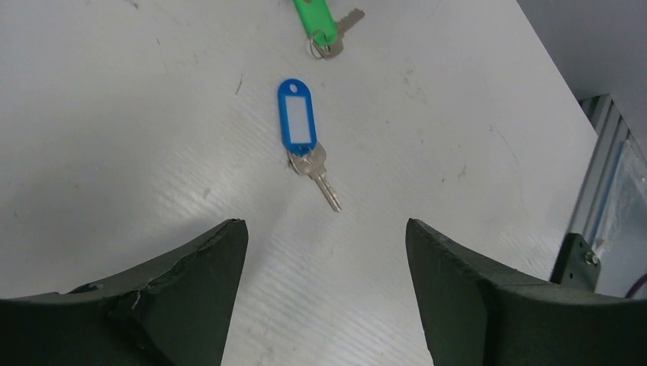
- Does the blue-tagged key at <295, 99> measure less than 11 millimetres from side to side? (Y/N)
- N
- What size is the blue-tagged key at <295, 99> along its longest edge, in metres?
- 0.048 metres
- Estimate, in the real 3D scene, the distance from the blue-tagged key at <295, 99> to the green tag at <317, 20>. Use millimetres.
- 57 millimetres
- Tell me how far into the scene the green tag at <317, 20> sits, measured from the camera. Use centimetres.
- 21.5 centimetres
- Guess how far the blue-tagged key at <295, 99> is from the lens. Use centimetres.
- 20.4 centimetres
